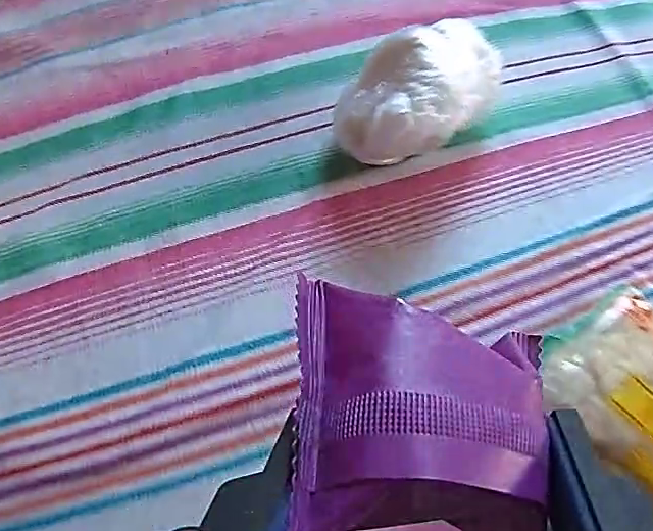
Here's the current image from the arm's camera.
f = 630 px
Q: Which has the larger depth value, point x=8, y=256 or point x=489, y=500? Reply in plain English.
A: The farther one is point x=8, y=256.
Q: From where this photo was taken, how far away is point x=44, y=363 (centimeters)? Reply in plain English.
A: I'd say 17.1cm.
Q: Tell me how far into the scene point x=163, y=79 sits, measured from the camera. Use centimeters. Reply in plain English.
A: About 23.0cm.
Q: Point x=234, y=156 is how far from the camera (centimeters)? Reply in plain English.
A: 20.9cm or so.
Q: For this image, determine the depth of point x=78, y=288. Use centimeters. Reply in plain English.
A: Roughly 18.3cm from the viewpoint.
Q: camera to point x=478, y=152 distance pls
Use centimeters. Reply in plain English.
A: Point x=478, y=152 sits about 21.1cm away.
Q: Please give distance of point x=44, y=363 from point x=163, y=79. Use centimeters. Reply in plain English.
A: Close to 11.7cm.
